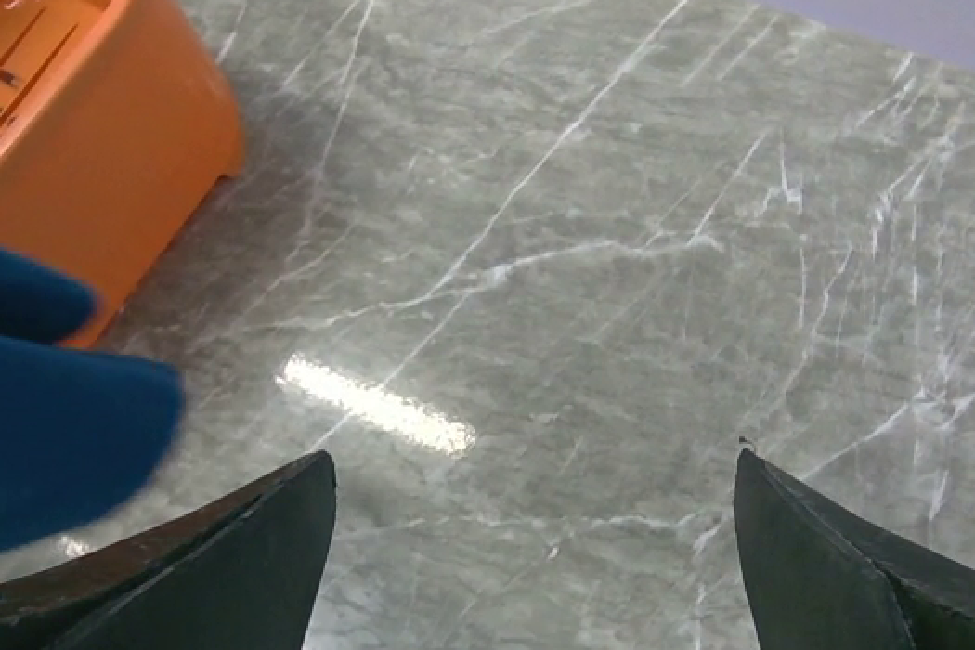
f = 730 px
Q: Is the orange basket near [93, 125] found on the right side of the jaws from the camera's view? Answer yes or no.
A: no
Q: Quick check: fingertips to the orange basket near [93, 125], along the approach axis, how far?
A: 0.260 m
